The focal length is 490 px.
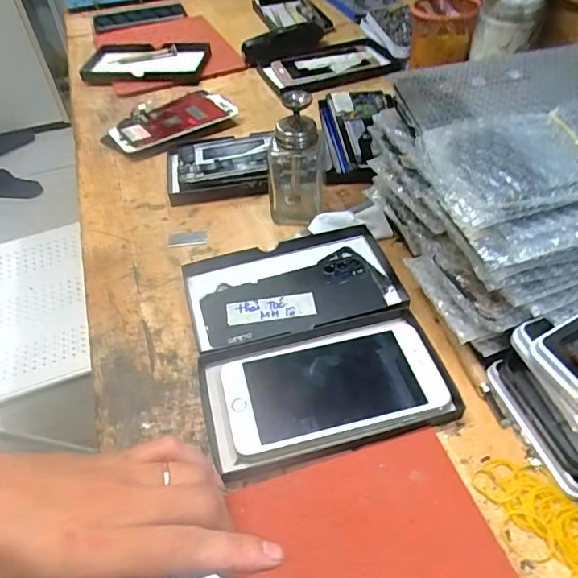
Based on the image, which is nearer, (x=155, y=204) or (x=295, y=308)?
(x=295, y=308)

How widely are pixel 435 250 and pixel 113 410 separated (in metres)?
0.270

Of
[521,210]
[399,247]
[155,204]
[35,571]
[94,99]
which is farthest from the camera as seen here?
[94,99]

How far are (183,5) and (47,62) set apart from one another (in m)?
1.732

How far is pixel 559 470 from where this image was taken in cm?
30.8

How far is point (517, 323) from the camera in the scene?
33.2cm

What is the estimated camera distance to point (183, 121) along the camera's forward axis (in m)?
0.612

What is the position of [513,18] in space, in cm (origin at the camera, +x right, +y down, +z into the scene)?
(24.1, -29.1, 52.9)

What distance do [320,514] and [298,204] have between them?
302mm

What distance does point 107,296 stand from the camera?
44.2 cm

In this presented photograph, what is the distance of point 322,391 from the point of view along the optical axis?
0.355 meters

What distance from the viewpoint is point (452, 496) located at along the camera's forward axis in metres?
0.309

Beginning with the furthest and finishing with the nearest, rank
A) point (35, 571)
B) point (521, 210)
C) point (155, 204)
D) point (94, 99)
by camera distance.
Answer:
point (94, 99), point (155, 204), point (521, 210), point (35, 571)

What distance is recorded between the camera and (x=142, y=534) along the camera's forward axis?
0.232 meters

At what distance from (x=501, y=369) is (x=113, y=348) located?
301 mm

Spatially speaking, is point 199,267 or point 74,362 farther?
point 74,362

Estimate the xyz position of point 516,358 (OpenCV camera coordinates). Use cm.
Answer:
(16.0, 4.9, 34.6)

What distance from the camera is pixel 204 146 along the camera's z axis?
0.571 metres

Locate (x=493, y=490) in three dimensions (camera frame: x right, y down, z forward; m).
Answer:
(0.131, 0.129, 0.315)

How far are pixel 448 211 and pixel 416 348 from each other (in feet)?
0.365

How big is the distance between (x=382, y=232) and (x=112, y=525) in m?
0.343

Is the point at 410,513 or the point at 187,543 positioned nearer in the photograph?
the point at 187,543

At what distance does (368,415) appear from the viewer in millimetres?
340
